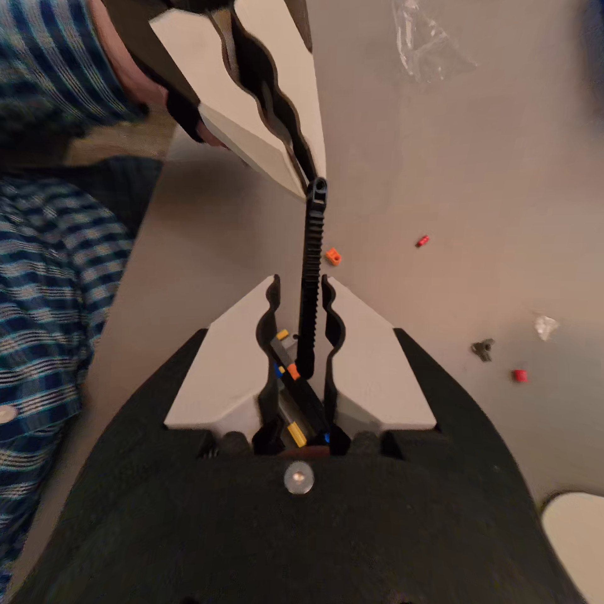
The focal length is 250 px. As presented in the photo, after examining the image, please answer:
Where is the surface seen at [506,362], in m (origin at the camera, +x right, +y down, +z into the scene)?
(0.160, 0.048, 0.198)

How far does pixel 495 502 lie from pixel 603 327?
25.2 cm

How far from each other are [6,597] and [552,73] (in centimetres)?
65.6

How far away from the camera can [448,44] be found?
0.287 m

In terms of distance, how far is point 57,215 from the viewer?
0.255 metres

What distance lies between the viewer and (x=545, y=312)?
20.6cm

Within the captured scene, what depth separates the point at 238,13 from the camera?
11.9 cm

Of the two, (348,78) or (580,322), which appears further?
(348,78)

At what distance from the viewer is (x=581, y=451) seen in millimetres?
179

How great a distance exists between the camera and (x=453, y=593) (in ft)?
0.122

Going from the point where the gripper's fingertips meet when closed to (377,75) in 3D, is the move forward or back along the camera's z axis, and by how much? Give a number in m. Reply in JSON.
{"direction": "forward", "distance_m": 0.129}

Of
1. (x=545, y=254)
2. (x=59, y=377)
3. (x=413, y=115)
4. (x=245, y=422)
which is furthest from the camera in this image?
(x=413, y=115)

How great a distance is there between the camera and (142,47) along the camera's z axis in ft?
0.376

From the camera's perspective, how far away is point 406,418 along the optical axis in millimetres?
64

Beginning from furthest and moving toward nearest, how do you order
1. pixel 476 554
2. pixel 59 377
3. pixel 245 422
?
pixel 59 377, pixel 245 422, pixel 476 554

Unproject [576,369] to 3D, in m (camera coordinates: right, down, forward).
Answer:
(0.210, 0.052, 0.194)

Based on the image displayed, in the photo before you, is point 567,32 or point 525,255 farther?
point 567,32

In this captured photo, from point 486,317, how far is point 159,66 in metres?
0.264

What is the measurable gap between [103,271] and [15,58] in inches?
6.00

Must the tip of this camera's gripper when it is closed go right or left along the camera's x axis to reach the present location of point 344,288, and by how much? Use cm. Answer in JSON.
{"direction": "right", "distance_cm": 1.9}

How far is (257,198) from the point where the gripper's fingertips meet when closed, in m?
0.138

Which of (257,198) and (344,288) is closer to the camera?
(344,288)

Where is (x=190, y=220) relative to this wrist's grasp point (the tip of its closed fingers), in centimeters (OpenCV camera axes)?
(-11.0, -6.5, 9.5)

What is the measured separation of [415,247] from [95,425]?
306mm

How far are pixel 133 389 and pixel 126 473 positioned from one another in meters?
0.190

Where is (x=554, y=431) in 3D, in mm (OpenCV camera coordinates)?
(183, 94, 184)

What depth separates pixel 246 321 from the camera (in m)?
0.096
